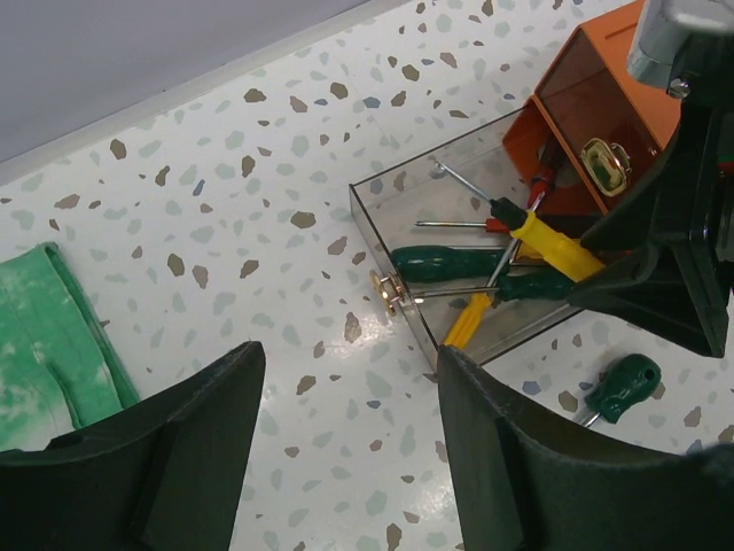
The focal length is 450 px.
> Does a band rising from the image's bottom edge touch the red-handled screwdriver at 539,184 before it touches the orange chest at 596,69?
Yes
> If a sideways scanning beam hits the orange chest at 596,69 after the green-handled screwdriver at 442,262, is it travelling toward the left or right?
Right
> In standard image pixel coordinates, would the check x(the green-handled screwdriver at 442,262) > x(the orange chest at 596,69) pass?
No
